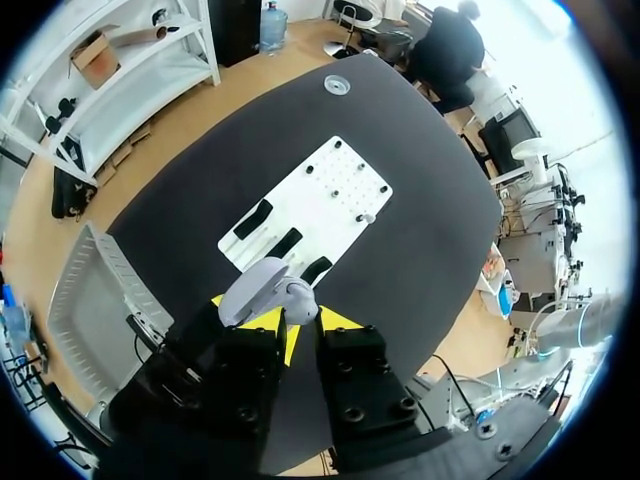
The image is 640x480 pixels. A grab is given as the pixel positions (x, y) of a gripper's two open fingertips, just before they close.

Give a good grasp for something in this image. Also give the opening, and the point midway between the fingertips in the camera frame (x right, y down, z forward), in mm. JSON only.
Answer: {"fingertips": [[244, 212], [263, 231]], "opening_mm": 43, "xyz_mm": [-83, -17, 322]}

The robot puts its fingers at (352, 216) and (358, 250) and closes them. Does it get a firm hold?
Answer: No

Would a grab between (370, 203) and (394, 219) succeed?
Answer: No

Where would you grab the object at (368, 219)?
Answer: [[358, 231], [368, 210]]

